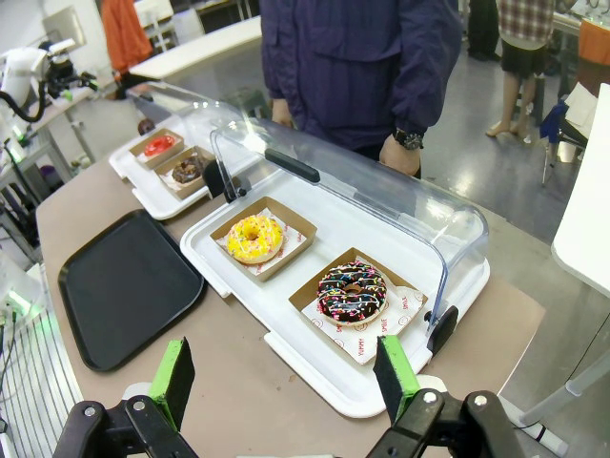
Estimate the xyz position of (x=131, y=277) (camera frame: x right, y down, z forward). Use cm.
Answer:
(-32.8, 7.7, 58.9)

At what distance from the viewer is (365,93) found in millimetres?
667

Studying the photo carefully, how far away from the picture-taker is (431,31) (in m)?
0.521

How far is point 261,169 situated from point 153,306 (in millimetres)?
321

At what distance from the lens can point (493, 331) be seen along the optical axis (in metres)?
0.409

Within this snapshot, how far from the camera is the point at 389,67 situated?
2.040ft

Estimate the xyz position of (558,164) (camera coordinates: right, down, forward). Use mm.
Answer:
(1738, -493, 1890)

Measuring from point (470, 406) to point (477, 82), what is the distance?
3.554 m

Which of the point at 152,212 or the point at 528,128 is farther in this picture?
the point at 528,128

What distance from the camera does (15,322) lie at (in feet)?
2.318

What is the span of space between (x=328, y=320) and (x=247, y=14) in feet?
14.193

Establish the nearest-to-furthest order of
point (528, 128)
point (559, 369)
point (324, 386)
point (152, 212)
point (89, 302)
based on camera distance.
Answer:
point (324, 386) < point (89, 302) < point (152, 212) < point (559, 369) < point (528, 128)

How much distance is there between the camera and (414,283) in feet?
1.574

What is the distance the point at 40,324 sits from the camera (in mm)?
719

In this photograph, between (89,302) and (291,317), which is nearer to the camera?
(291,317)

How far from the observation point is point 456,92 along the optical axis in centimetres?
275.2

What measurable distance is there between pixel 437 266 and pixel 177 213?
49.8cm

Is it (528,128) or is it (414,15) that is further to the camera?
(528,128)

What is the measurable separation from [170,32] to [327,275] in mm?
3892

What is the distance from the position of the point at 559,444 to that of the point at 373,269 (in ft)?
3.722

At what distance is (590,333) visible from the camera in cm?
107.7

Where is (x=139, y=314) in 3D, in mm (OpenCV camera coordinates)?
(-280, 132, 527)

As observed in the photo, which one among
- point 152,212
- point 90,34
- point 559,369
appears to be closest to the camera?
point 152,212
